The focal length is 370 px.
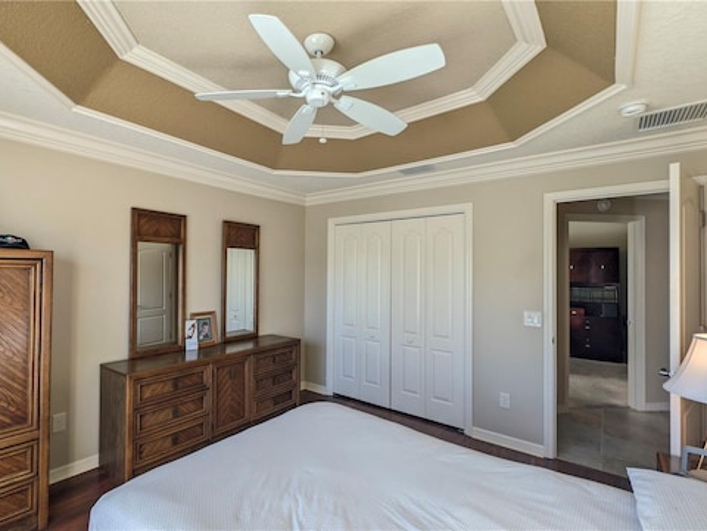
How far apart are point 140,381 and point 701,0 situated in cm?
332

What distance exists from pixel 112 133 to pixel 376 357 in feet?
10.4

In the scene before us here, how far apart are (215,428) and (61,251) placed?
1.78 meters

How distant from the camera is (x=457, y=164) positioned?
11.1ft

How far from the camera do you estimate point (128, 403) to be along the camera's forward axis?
2.34 meters

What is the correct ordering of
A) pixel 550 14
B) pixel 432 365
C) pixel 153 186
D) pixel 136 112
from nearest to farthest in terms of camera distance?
pixel 550 14, pixel 136 112, pixel 153 186, pixel 432 365

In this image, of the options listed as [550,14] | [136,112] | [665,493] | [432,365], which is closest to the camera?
[665,493]

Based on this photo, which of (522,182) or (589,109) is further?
(522,182)

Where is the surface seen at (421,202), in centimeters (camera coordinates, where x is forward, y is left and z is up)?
(380, -65, 62)

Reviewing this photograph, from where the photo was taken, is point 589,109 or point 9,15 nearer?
point 9,15

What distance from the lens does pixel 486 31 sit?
1978mm

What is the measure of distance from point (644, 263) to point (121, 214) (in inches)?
203

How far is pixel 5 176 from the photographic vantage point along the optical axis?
83.4 inches

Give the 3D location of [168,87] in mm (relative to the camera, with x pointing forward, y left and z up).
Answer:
(2258, 1185, 1132)

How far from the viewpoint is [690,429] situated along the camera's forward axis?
228 centimetres

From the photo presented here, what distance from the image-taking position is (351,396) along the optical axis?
4.26m

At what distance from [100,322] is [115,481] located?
110 centimetres

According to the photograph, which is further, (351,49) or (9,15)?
(351,49)

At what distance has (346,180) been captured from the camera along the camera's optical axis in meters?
3.88

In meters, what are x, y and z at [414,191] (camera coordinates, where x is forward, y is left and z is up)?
(3.84, -0.58, 0.74)

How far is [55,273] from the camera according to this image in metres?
2.34

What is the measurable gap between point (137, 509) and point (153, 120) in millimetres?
2271

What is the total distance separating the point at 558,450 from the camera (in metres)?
3.29
